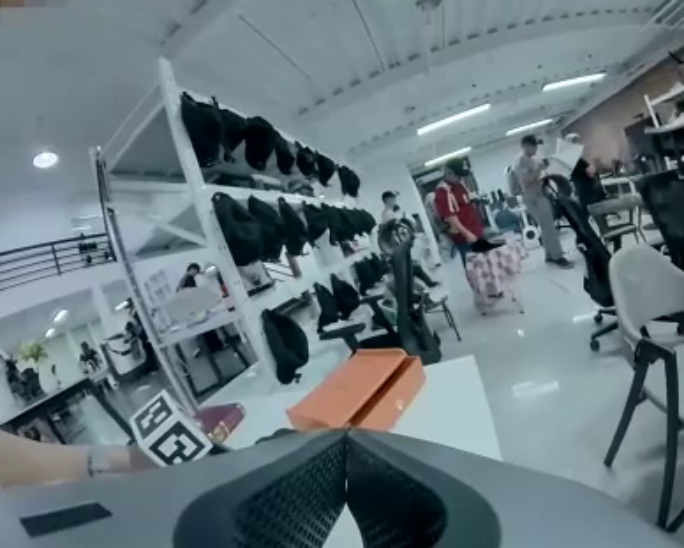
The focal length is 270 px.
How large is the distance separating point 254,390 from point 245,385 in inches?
4.82

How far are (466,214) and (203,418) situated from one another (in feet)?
8.56

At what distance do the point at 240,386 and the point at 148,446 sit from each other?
41.88 inches

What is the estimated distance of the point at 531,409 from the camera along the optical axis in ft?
3.59

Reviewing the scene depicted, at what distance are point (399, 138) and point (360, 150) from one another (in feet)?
2.34

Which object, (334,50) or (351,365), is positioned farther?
(334,50)

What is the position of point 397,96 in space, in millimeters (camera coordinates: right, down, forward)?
(740, -2477, 3297)

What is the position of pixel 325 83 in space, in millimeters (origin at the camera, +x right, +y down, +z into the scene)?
(-199, -2106, 2628)

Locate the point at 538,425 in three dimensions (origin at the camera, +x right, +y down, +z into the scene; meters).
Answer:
(0.955, 0.725, 0.980)

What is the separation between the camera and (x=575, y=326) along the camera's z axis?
1562 millimetres

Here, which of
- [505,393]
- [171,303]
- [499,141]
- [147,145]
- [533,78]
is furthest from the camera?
[499,141]

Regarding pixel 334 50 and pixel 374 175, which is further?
pixel 374 175

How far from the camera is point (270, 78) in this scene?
7.332ft

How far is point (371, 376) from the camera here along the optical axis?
497mm

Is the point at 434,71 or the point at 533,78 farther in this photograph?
the point at 533,78

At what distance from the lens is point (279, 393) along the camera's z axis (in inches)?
29.27

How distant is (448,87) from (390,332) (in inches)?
149.19

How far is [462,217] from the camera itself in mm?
2437

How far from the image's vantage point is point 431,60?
2.54 meters

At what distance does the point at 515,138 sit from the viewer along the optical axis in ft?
14.19

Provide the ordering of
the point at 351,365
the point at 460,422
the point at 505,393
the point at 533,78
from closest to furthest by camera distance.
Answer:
the point at 460,422 → the point at 351,365 → the point at 505,393 → the point at 533,78

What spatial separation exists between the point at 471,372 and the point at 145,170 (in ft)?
5.29

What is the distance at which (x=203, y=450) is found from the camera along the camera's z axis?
0.28 m
